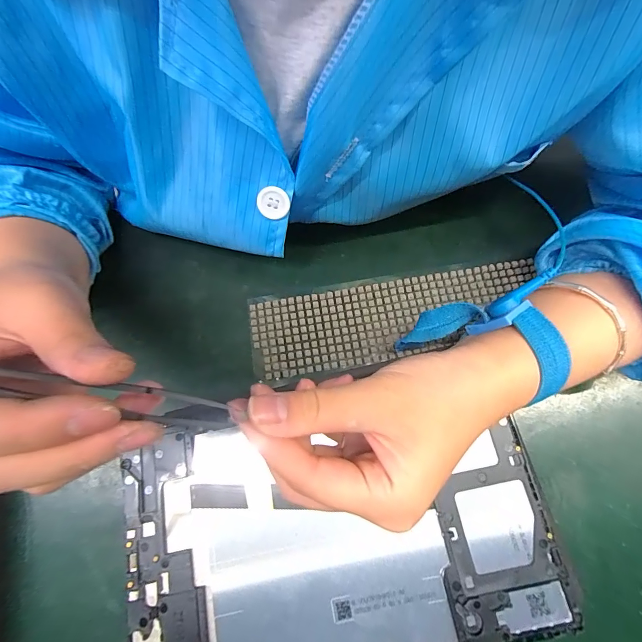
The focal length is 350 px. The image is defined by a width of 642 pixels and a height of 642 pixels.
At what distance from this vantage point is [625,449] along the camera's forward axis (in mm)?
229

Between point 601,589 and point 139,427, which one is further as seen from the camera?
point 601,589

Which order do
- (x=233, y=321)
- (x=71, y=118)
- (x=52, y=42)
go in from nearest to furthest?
1. (x=52, y=42)
2. (x=71, y=118)
3. (x=233, y=321)

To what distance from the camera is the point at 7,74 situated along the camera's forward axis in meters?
0.167

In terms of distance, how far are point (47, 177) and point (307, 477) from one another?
259mm

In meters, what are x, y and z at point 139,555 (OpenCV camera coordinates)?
(-0.104, 0.134, 0.200)

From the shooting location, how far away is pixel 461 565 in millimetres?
191

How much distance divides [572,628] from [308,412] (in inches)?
7.35

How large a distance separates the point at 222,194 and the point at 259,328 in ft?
0.314

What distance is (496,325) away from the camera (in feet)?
0.617

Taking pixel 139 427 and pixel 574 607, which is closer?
pixel 139 427

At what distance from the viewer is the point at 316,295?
0.264 m

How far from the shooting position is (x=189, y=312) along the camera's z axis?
266mm

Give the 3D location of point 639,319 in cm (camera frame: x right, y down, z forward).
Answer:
(16.1, -0.1, 17.7)

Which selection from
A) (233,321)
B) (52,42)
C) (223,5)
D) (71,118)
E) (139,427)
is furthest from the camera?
(233,321)

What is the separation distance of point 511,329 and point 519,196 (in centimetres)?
16.2

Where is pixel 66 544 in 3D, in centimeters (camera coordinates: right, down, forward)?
(-16.6, 14.6, 22.8)

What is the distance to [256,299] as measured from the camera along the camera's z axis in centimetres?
26.6

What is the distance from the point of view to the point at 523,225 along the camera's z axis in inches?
10.95

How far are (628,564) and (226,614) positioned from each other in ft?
0.774

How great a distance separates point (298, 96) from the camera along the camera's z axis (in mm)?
178
